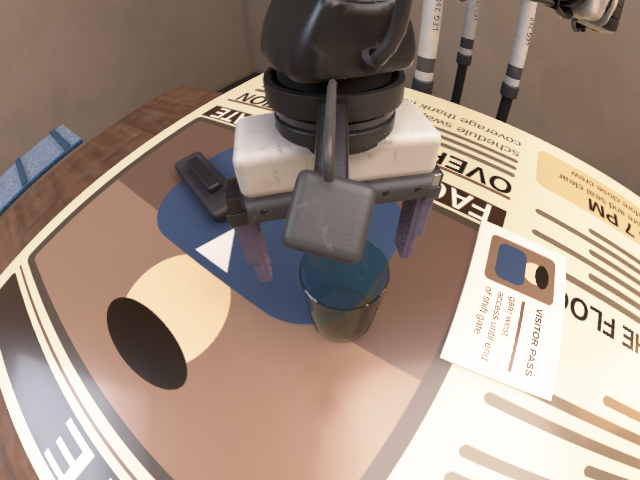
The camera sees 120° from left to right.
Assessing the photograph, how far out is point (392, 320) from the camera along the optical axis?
31.7 centimetres

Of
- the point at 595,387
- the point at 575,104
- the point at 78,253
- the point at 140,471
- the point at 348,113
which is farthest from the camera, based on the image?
the point at 575,104

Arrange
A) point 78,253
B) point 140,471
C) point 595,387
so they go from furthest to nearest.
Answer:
point 78,253 → point 595,387 → point 140,471

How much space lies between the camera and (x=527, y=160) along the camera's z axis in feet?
1.619

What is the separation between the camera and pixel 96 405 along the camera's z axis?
0.251 m

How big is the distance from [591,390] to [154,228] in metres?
0.637

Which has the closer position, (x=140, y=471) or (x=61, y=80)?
(x=140, y=471)

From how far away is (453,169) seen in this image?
47.3cm

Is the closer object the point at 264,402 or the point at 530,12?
the point at 264,402

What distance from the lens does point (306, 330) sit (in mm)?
315

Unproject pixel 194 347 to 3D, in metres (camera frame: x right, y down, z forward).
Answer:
(-0.138, 0.118, 0.304)

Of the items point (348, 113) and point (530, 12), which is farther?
point (530, 12)

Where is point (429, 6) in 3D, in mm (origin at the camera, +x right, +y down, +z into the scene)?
(252, -537, 528)

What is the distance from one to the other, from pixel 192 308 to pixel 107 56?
2139 mm

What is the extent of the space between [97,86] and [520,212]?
2.340m

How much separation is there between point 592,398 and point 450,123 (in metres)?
0.555

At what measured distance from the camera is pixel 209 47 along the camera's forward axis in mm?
2094

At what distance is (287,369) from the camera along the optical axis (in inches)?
11.36

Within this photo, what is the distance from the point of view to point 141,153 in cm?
55.4

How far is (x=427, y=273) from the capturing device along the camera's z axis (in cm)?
35.2

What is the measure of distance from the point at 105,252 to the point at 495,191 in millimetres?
627

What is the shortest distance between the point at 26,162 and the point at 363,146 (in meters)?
1.067

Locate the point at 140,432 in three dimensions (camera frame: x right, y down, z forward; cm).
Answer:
(-19.0, 20.3, 23.9)
